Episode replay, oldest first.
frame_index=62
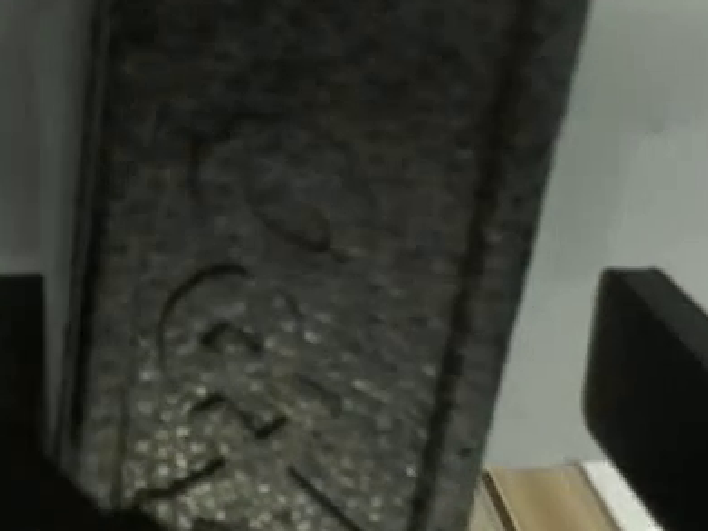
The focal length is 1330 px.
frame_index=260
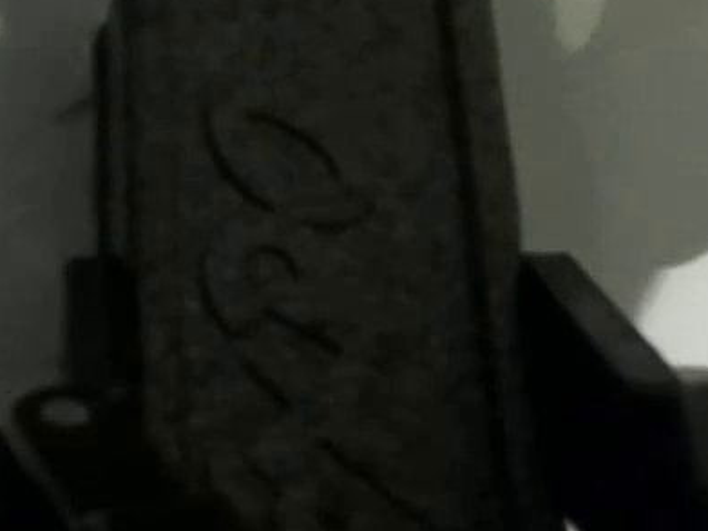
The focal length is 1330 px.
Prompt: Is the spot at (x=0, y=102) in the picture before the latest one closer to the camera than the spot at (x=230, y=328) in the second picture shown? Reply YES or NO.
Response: NO.

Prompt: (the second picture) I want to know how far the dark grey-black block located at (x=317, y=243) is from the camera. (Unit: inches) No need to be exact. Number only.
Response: 6

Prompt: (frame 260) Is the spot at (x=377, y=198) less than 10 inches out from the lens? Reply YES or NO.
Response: YES.

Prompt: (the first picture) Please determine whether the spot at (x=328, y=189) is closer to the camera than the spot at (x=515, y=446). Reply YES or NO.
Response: YES.

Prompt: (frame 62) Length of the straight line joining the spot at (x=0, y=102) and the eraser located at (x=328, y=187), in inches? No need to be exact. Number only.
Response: 2

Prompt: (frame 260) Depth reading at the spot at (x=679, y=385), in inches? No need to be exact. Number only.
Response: 5

